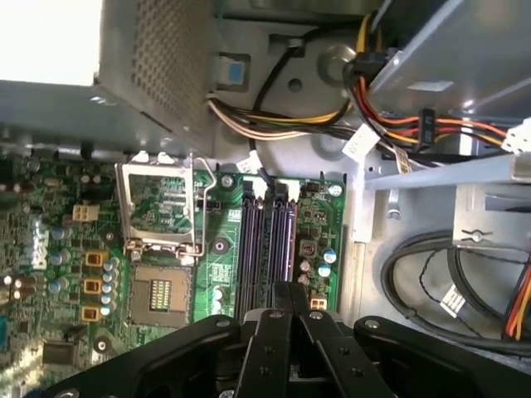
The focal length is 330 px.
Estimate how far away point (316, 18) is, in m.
0.218
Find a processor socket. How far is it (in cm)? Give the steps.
Location: (162, 290)
Edge pixels: (131, 293), (190, 298)
Span in the image = √((190 − 131)² + (298 − 293)²) = 59 px
Actual span ≈ 4.0 cm
Distance = focal length × actual span / span in the image = 330 × 4.0 / 59 = 22.4 cm
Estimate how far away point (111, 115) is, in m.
0.109
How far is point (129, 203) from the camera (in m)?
0.205
